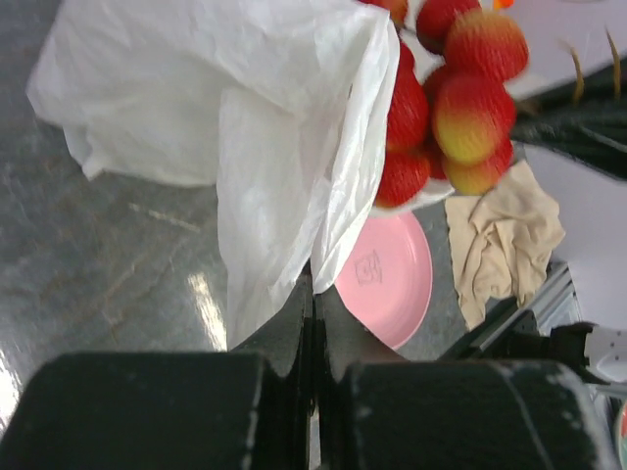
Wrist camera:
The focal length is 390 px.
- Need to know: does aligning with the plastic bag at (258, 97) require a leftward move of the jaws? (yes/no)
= yes
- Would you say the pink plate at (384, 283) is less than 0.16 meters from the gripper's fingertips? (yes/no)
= no
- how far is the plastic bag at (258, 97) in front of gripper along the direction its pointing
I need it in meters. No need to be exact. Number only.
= 0.06
